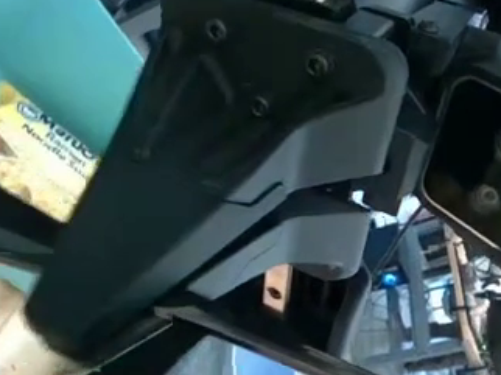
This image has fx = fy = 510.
In gripper-forward terms, how far away is the yellowish food packet from the tips?
(A) 47.3 cm (B) 28.5 cm

(B) 28.5 cm

Left/right offset of the yellowish food packet with respect to the end effector?
(A) left: 24.1 cm (B) right: 24.1 cm

(A) left: 24.1 cm

